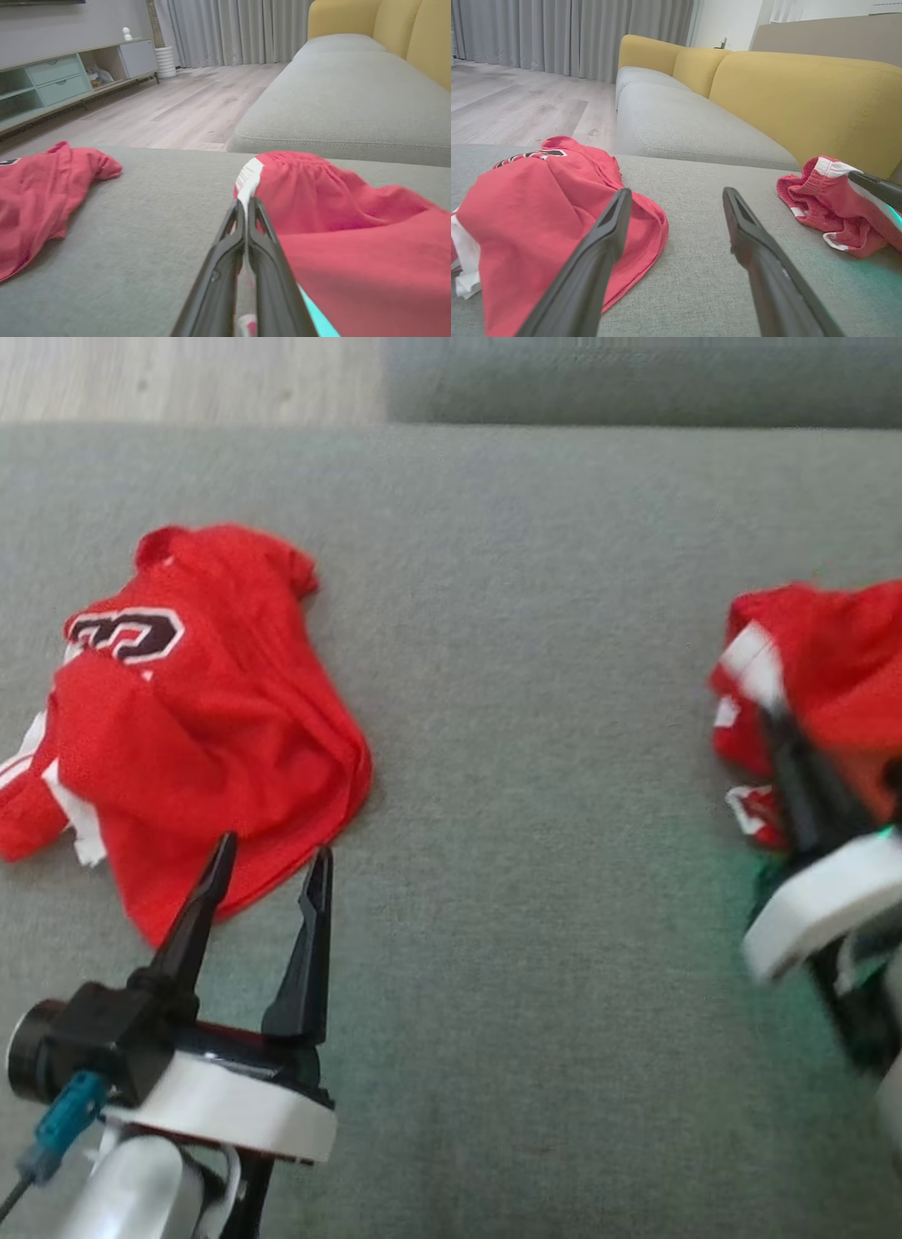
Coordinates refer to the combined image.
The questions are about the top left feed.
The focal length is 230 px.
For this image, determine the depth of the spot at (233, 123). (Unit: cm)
154.0 centimetres or so.
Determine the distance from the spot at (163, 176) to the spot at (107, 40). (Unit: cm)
roughly 300.2 centimetres
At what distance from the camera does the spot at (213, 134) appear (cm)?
It's roughly 143.3 centimetres from the lens.
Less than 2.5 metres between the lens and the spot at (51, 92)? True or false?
True
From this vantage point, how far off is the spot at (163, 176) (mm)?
Somewhere near 329 millimetres.
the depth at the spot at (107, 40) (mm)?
The depth is 2702 millimetres.
